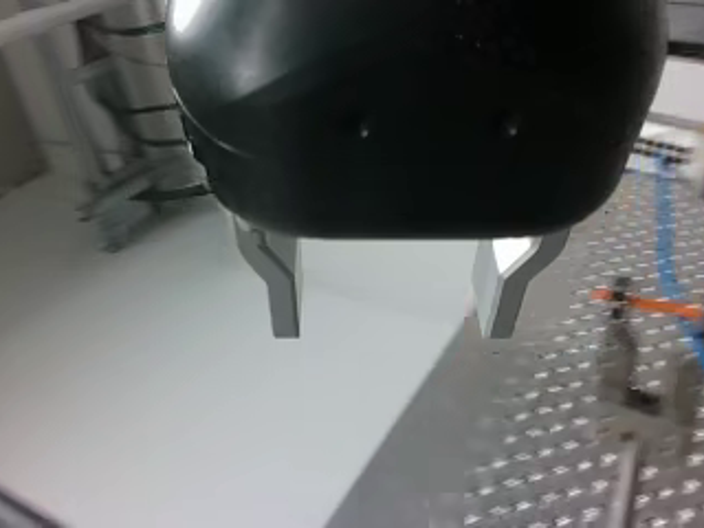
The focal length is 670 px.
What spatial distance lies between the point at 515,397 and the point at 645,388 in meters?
0.077

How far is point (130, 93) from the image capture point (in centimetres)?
198.7

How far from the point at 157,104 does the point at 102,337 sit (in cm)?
74.2

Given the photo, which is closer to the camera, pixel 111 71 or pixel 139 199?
pixel 111 71

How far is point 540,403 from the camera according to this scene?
1.316 ft

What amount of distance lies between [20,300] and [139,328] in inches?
16.95

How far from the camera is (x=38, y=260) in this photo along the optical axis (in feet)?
6.760

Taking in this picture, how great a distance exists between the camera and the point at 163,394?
1.500 meters

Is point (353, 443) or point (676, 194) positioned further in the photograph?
point (353, 443)

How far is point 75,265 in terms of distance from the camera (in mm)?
2022

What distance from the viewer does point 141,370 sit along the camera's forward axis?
62.17 inches

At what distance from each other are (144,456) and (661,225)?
3.745ft

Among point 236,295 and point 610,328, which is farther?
point 236,295

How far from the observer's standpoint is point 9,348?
5.580ft

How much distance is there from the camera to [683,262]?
1.690 ft

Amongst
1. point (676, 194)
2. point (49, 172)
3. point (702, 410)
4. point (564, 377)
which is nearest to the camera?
point (702, 410)

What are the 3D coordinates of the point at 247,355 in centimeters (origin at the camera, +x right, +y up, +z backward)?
(-24.9, -21.8, -158.4)

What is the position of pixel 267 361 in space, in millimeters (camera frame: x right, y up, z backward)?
(-199, -230, -1557)

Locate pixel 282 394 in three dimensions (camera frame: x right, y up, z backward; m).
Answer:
(-0.152, -0.288, -1.460)

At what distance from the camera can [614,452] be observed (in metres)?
0.366

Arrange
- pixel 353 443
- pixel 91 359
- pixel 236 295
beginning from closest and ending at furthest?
pixel 353 443, pixel 91 359, pixel 236 295

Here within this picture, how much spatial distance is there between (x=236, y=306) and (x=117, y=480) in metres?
0.565

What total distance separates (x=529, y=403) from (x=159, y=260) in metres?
1.734
